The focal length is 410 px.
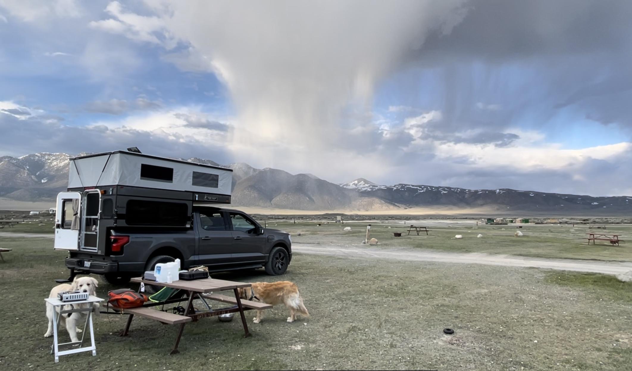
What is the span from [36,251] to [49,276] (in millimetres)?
8105

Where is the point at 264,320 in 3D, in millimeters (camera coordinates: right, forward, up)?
(-889, 7102, -2346)

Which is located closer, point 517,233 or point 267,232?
point 267,232

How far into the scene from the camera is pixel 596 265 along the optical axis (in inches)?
615

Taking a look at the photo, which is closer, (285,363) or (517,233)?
(285,363)

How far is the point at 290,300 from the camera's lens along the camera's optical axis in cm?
694

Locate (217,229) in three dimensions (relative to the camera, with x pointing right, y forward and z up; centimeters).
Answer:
(-258, 1077, -116)

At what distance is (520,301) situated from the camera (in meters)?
8.92

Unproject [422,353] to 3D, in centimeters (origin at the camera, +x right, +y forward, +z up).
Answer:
(142, 548, -225)

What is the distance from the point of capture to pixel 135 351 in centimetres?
545

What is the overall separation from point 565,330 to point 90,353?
7188mm

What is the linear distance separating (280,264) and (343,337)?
622cm

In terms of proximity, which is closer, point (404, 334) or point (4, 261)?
point (404, 334)

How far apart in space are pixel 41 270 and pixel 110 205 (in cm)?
616

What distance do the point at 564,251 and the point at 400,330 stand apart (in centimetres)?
1959

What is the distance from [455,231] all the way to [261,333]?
3909 cm

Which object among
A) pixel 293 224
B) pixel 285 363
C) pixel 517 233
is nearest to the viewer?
pixel 285 363

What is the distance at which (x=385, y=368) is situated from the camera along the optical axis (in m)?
4.84

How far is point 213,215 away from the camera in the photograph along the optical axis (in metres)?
10.9

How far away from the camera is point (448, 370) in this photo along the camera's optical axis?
4.94 m

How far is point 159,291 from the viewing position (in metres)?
6.22

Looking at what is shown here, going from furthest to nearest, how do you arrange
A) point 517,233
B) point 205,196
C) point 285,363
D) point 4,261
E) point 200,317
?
point 517,233
point 4,261
point 205,196
point 200,317
point 285,363

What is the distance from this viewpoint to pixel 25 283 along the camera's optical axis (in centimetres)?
1035
